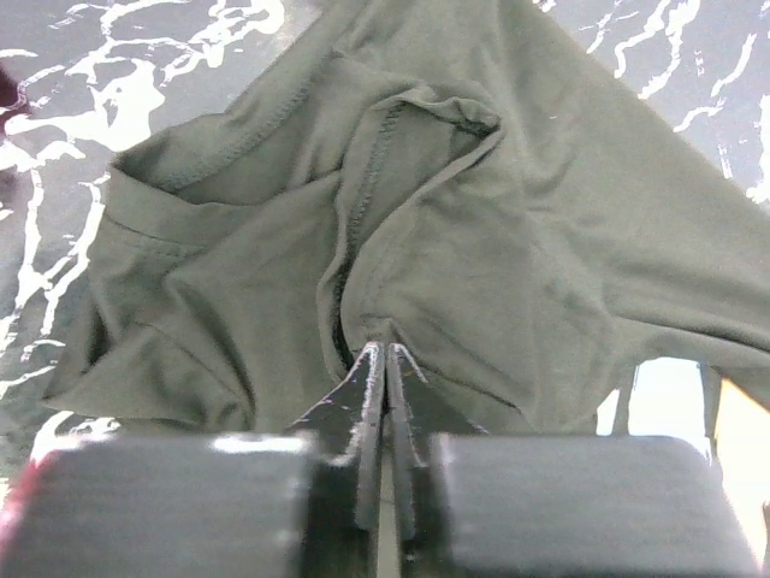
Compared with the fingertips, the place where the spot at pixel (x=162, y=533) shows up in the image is lower.
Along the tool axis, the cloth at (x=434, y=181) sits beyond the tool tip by 6.8 cm.
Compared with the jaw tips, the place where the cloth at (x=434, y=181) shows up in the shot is higher.
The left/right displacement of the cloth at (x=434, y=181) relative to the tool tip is 1.9 cm to the right.
